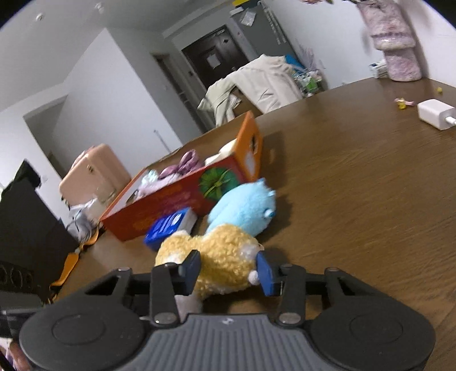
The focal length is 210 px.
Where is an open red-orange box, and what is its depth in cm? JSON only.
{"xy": [171, 200], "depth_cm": 30.8}
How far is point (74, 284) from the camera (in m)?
0.391
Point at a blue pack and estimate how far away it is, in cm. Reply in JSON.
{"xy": [171, 225], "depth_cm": 28.6}
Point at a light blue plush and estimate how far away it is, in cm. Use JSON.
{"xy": [245, 205], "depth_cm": 21.2}
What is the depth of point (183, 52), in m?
3.743
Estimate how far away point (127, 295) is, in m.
0.070
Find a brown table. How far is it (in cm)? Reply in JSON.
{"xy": [356, 200], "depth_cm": 18.4}
